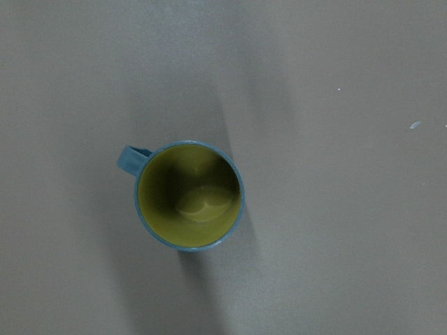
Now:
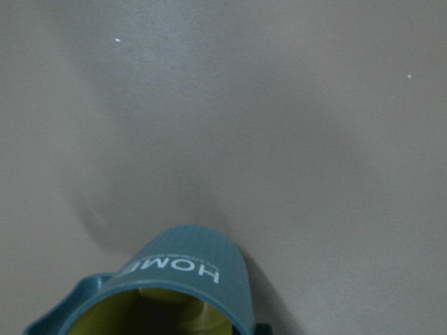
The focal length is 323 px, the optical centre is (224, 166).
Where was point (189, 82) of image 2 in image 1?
[191, 38]
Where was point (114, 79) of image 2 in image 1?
[137, 16]
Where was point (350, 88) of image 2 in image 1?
[300, 82]
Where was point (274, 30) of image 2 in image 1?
[263, 23]
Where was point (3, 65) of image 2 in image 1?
out of view
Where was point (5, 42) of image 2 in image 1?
out of view
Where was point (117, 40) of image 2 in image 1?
out of view
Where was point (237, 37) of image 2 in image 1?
[236, 18]
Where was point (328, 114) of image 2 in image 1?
[280, 94]
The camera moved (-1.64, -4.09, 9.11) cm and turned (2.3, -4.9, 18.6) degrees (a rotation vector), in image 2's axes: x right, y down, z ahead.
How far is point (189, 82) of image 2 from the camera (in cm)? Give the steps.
Match in image 1: (191, 38)
Lens distortion: small
Without the rotation = (191, 38) rotated by (-2.3, 4.9, -18.6) degrees = (182, 66)
Parallax in y = 66 - 82 = -16 px
Pixels from centre = 66 - 166 = -100 px
Depth = (focal length * move down - pixels from centre * move ahead) / parallax = (323 * (-4.09) - (-100) * 9.11) / (-16) = (-1321.07 - (-911)) / (-16) = -410.07 / (-16) = 25.6 cm
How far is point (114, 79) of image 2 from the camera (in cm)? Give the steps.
Match in image 1: (137, 16)
Lens distortion: small
Without the rotation = (137, 16) rotated by (-2.3, 4.9, -18.6) degrees = (127, 64)
Parallax in y = 64 - 79 = -15 px
Pixels from centre = 64 - 166 = -102 px
Depth = (focal length * move down - pixels from centre * move ahead) / parallax = (323 * (-4.09) - (-102) * 9.11) / (-15) = (-1321.07 - (-929.22)) / (-15) = -391.85 / (-15) = 26.1 cm
